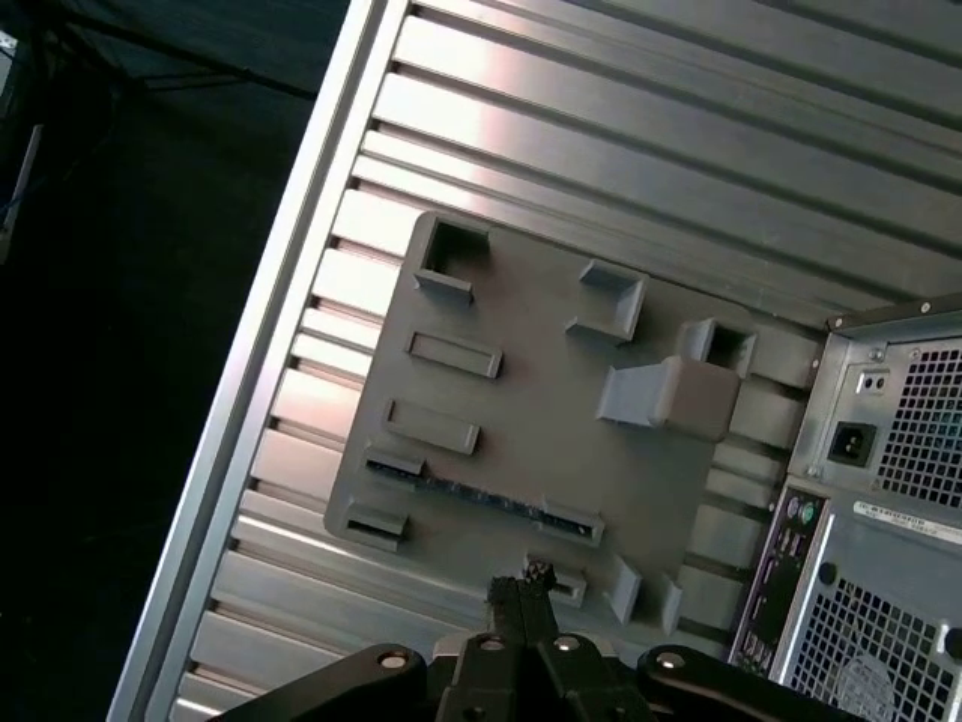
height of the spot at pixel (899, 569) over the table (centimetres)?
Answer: The spot at pixel (899, 569) is 11.8 cm above the table.
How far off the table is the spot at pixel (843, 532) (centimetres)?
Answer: The spot at pixel (843, 532) is 7.5 cm above the table.
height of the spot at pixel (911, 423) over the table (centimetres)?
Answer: Relative to the table, the height of the spot at pixel (911, 423) is 7.9 cm.
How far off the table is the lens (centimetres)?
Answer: The camera is 37.3 cm above the table.
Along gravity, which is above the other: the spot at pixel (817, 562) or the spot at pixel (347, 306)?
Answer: Of the spot at pixel (817, 562) and the spot at pixel (347, 306), the spot at pixel (817, 562) is higher.
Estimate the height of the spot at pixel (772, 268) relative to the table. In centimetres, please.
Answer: Relative to the table, the height of the spot at pixel (772, 268) is 0.0 cm.
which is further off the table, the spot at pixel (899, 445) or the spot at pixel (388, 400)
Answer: The one that's higher is the spot at pixel (899, 445).
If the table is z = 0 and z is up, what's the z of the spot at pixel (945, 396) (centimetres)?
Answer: The spot at pixel (945, 396) is 9.1 cm above the table.
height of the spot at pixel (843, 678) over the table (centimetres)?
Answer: The spot at pixel (843, 678) is 10.3 cm above the table.
